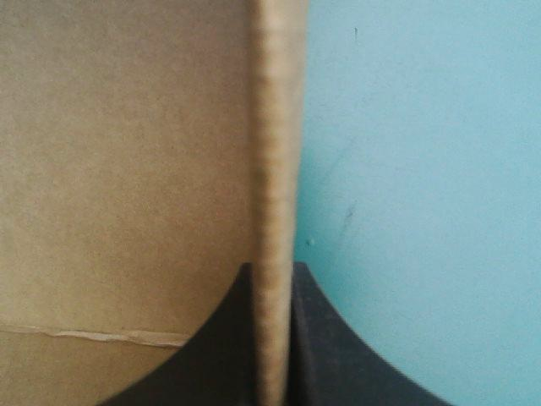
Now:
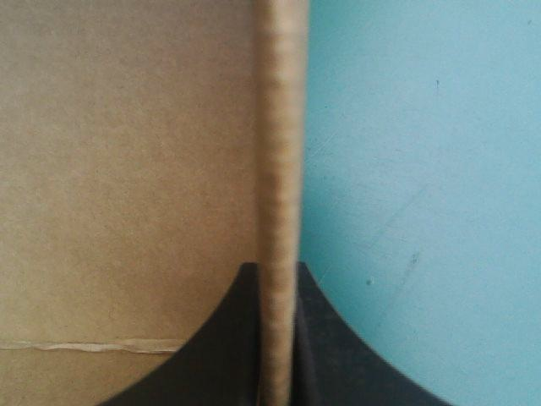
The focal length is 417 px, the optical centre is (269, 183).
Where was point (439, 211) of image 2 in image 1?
[369, 162]
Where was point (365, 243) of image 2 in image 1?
[301, 203]
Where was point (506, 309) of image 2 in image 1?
[440, 249]
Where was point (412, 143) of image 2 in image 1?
[336, 96]
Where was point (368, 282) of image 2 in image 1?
[307, 241]
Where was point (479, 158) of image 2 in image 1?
[403, 104]
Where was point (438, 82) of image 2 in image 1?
[356, 30]
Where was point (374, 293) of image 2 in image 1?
[314, 252]
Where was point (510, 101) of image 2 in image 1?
[428, 42]
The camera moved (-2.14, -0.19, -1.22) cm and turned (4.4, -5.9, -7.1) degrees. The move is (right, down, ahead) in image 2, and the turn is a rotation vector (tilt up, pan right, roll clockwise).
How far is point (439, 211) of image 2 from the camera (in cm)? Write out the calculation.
Match in image 1: (369, 162)
Lens distortion: small
With the camera's turn undone = (369, 162) rotated by (-4.4, 5.9, 7.1) degrees = (416, 209)
Disparity in x = 416 - 439 = -23 px
Pixels from centre = 416 - 269 = 147 px
Depth = (focal length * move right - pixels from centre * move ahead) / disparity = (417 * (-2.14) - 147 * (-1.22)) / (-23) = (-892.38 - (-179.34)) / (-23) = -713.04 / (-23) = 31.0 cm
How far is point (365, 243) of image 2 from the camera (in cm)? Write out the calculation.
Match in image 1: (301, 203)
Lens distortion: small
With the camera's turn undone = (301, 203) rotated by (-4.4, 5.9, 7.1) degrees = (340, 242)
Disparity in x = 340 - 365 = -25 px
Pixels from centre = 340 - 269 = 71 px
Depth = (focal length * move right - pixels from centre * move ahead) / disparity = (417 * (-2.14) - 71 * (-1.22)) / (-25) = (-892.38 - (-86.62)) / (-25) = -805.76 / (-25) = 32.2 cm
